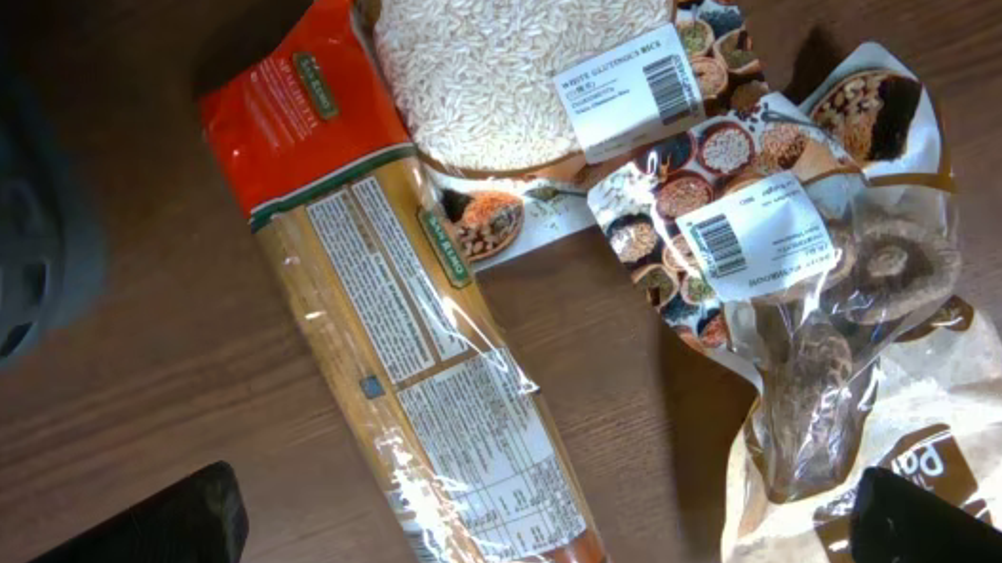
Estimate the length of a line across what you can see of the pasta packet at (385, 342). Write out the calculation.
Actual span ~ 7.2 cm
Edges: (322, 372), (484, 297)
Apparent span = sqrt((484 - 322)**2 + (372 - 297)**2) = 179 px
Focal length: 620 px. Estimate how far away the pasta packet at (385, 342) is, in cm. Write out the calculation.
Distance = focal length * actual span / apparent span = 620 * 7.2 / 179 = 24.9 cm
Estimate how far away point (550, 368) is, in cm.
28.0
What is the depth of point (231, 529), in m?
0.09
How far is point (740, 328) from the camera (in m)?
0.24
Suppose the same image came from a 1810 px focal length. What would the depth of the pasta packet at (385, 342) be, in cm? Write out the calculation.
Distance = focal length * actual span / apparent span = 1810 * 7.2 / 179 = 72.8 cm
